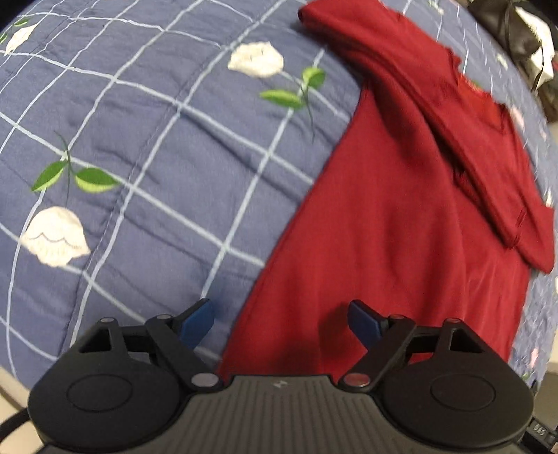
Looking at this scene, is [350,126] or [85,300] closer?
[85,300]

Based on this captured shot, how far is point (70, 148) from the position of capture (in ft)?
0.42

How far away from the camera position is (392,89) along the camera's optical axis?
7.23 inches

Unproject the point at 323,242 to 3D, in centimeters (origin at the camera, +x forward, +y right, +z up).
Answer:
(16.6, 2.7, 0.0)

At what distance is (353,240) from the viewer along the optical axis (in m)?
0.17

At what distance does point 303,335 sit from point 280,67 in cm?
20.3

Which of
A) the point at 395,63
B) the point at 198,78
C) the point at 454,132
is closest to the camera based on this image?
the point at 198,78

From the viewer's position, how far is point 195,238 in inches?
6.00

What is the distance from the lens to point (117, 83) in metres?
0.14

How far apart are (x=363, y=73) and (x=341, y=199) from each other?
0.459ft

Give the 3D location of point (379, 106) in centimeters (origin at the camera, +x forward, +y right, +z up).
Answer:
(19.6, 8.8, 12.1)

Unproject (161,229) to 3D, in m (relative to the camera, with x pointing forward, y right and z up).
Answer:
(0.147, -0.073, 0.008)

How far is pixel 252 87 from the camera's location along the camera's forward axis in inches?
6.65

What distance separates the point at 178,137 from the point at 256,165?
5.7 centimetres

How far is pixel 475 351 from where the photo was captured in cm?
6.9

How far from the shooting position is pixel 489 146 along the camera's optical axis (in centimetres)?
25.6

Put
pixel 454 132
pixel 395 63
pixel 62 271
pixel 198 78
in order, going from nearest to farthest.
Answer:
pixel 62 271 → pixel 198 78 → pixel 395 63 → pixel 454 132

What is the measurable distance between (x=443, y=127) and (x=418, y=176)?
7.8 centimetres

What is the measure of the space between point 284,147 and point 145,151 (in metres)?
0.10

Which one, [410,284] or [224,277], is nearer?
[224,277]

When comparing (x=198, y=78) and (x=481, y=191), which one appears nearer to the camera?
(x=198, y=78)

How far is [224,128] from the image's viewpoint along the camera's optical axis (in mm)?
161

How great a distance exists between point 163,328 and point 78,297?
0.302ft
